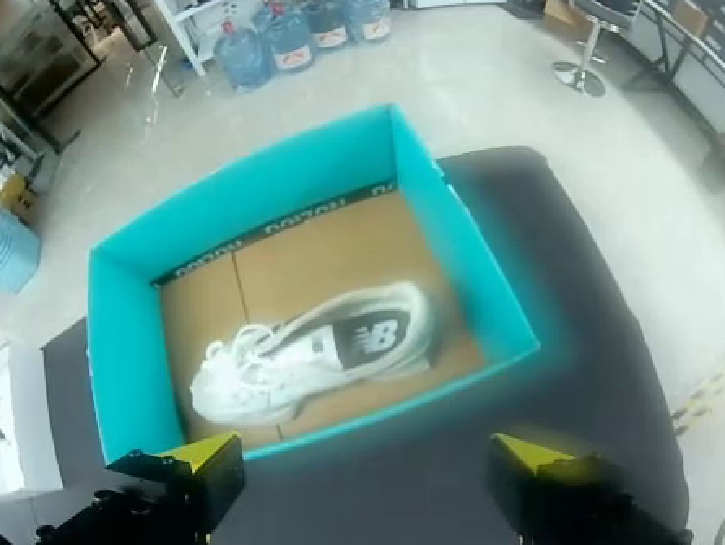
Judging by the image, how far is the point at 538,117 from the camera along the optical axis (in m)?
1.51

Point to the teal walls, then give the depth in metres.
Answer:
(122, 361), 0.320 metres

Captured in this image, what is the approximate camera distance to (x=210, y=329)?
1.408ft

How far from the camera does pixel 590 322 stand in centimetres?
36.5

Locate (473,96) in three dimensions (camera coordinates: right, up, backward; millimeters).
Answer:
(580, 959, -1606)

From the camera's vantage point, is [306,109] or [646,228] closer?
[646,228]

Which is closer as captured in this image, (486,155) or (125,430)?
(125,430)

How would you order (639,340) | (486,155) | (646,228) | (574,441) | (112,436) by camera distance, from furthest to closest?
(646,228), (486,155), (639,340), (574,441), (112,436)

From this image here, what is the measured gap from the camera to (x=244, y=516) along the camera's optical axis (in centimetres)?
33.1

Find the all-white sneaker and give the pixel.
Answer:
(317,347)

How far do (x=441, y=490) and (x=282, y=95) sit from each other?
2039 millimetres

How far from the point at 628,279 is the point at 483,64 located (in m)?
1.47

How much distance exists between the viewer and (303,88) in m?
1.79

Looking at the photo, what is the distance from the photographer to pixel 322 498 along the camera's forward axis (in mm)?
332

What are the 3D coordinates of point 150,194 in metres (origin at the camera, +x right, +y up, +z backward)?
(-1.207, 0.482, -1.668)

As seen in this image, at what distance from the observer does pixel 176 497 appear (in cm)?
6.2

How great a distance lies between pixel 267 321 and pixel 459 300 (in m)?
0.24

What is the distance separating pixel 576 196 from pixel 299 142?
4.634ft

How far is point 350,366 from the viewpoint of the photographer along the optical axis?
0.31m
